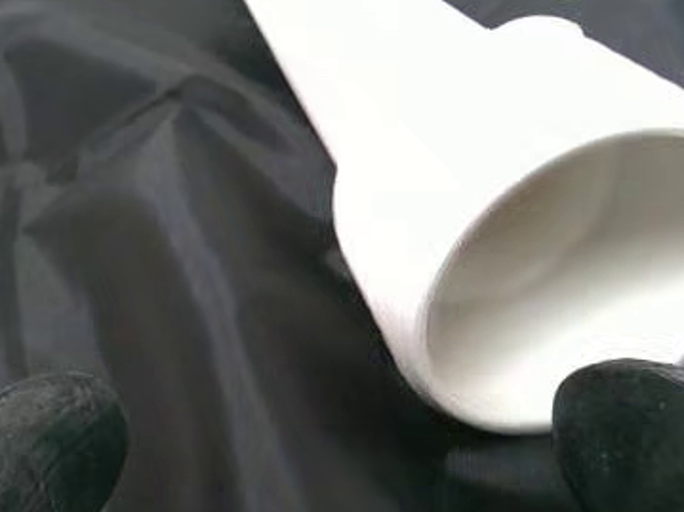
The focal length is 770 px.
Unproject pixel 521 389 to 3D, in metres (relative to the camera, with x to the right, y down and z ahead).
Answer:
(0.025, 0.019, 0.111)

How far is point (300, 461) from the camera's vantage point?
11.4 cm

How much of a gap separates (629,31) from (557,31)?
0.098 meters

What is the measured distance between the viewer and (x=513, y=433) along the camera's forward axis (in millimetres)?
109

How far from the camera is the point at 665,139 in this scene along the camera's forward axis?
0.108m

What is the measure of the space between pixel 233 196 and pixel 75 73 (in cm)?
10.7

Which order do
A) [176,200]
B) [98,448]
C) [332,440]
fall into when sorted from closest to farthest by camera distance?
[98,448]
[332,440]
[176,200]

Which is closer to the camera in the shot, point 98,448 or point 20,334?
point 98,448

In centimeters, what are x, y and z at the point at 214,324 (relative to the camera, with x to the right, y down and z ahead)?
(-2.3, 1.3, 13.8)

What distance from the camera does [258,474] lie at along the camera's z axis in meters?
0.112

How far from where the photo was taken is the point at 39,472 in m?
0.071

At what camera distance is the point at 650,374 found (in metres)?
0.091

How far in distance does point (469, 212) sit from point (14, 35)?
250 mm

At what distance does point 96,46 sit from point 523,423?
0.207 meters

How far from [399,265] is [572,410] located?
2.8 centimetres

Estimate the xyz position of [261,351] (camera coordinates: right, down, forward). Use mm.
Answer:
(-14, 16, 131)

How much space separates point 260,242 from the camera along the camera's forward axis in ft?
0.517

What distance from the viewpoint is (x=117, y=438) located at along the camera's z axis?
0.094 metres

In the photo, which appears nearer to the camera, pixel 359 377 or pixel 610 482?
pixel 610 482

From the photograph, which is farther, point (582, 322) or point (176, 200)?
point (176, 200)

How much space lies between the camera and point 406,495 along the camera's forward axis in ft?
0.362

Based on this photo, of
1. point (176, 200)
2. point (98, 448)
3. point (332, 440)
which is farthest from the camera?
point (176, 200)
